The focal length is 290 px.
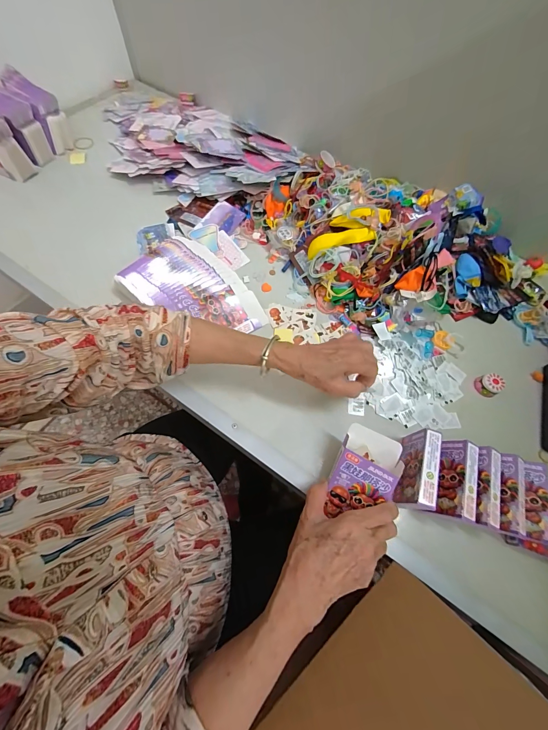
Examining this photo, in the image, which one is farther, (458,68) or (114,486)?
(458,68)

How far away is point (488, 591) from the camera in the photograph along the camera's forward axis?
13.77 inches

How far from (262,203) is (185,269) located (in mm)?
221

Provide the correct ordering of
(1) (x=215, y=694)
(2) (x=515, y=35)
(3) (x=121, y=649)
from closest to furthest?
(3) (x=121, y=649) → (1) (x=215, y=694) → (2) (x=515, y=35)

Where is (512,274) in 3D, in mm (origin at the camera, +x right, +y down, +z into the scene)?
(423, -160, 510)

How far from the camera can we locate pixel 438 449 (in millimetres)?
347

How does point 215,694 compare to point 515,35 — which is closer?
point 215,694

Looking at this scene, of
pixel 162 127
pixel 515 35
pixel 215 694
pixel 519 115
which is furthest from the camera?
pixel 162 127

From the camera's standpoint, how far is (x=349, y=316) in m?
0.49

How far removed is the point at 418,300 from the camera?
0.46m

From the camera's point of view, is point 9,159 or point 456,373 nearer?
point 456,373

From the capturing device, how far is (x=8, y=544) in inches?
6.79

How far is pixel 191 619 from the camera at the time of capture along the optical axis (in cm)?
32.7

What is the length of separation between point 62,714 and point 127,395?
99.4 cm

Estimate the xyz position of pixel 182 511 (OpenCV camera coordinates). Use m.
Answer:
(-0.117, 0.188, 0.369)

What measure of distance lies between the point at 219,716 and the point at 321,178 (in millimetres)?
749

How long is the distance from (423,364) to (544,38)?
0.49m

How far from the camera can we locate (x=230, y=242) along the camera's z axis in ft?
1.82

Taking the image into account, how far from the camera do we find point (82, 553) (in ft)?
0.69

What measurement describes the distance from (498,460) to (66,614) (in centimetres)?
43.8

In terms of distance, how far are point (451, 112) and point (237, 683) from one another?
0.83 meters

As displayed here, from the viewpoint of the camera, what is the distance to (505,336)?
0.50m

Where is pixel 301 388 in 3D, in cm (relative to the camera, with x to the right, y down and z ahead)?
(4.2, 3.6, 44.2)
